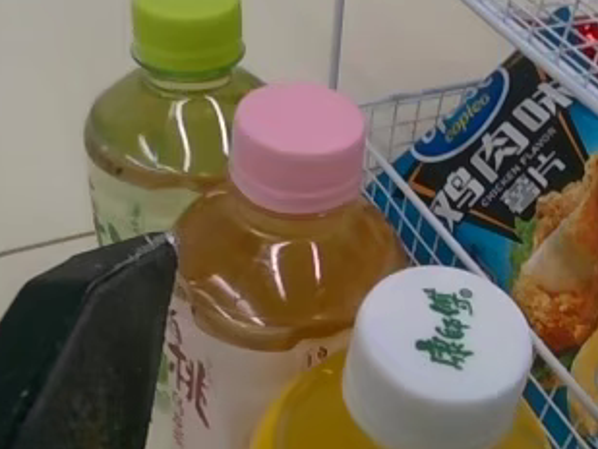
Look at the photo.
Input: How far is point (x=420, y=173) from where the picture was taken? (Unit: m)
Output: 0.313 metres
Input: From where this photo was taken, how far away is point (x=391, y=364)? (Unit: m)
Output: 0.116 metres
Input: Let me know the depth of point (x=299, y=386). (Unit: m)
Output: 0.146 metres
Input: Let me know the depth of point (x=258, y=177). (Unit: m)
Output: 0.164 metres
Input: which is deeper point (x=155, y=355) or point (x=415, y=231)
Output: point (x=415, y=231)
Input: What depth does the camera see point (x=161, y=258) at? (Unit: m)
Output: 0.098 metres
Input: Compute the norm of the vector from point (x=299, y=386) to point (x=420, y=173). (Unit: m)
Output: 0.182 metres
